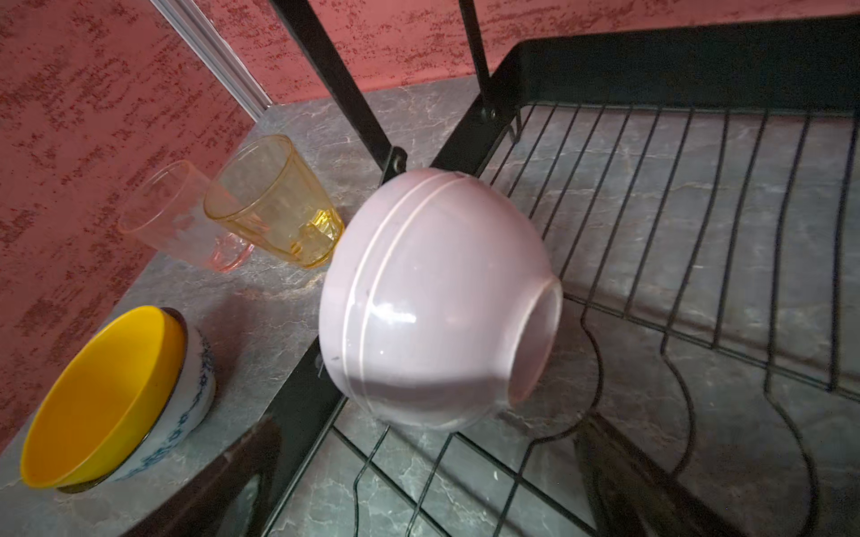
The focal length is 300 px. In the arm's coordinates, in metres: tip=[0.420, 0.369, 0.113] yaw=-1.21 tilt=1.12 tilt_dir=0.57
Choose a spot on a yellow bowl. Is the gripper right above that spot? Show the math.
Yellow bowl: at (105, 399)
Going straight down, the gripper lands at: (485, 455)
Gap right in the picture: about -0.291 m
Gap up in the picture: about 0.041 m
Picture right, in the arm's axes = (cos(yaw), sin(yaw)) = (cos(-1.21), sin(-1.21)) = (0.353, -0.936)
Picture up, in the arm's axes = (-sin(yaw), cos(yaw)) = (0.936, 0.353)
Move = gap right * picture right + gap up * picture up = -0.291 * (0.353, -0.936) + 0.041 * (0.936, 0.353) = (-0.064, 0.287) m
New position = tip + move = (0.420, 0.369) + (-0.064, 0.287) = (0.356, 0.656) m
Distance to move = sqrt((-0.064)^2 + 0.287^2) = 0.294 m
Lined up (within 0.02 m)? 0.294 >= 0.02, so no
